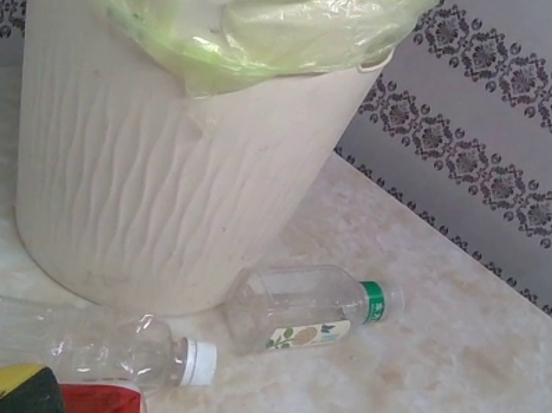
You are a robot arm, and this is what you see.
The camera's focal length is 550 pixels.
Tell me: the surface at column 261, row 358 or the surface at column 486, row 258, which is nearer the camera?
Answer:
The surface at column 261, row 358
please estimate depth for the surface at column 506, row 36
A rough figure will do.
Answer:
66cm
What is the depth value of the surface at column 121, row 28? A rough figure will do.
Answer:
28cm
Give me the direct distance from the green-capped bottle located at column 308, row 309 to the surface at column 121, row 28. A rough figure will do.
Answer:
26cm
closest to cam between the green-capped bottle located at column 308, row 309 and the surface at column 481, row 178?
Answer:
The green-capped bottle located at column 308, row 309
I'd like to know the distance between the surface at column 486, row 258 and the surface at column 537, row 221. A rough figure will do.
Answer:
9cm
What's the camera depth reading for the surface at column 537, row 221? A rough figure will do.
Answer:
70cm
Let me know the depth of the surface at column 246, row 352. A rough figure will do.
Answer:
45cm
